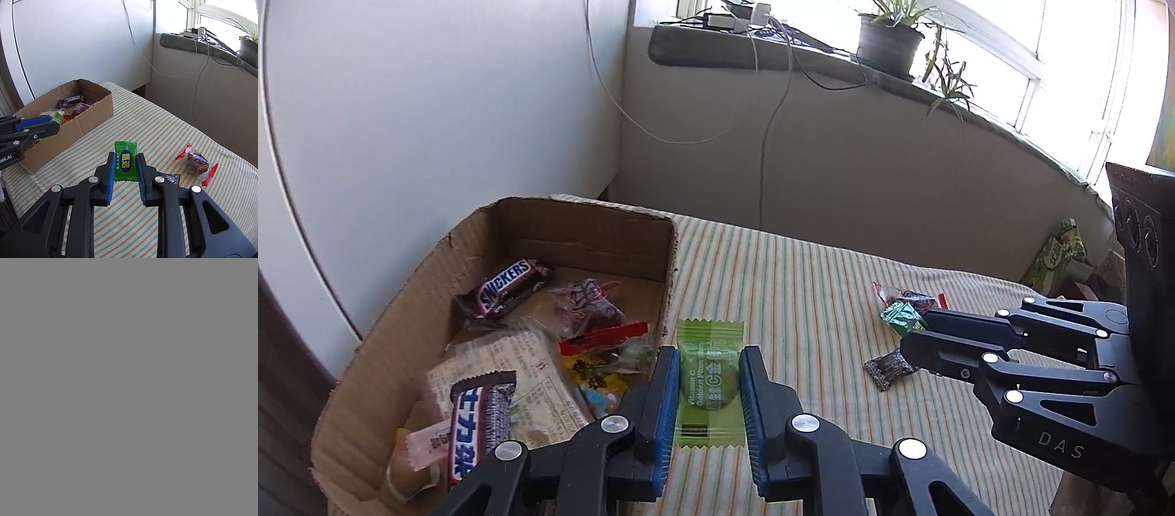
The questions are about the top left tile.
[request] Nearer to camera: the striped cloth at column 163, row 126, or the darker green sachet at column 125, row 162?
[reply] The darker green sachet.
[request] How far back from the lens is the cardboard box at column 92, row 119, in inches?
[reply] ~9.7 inches.
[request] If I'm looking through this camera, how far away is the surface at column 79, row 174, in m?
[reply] ~0.194 metres.
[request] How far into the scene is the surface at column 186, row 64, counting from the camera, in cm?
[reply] ~47.9 centimetres.
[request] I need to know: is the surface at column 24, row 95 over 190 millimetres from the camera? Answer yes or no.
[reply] Yes.
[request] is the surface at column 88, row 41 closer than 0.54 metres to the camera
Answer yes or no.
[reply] Yes.
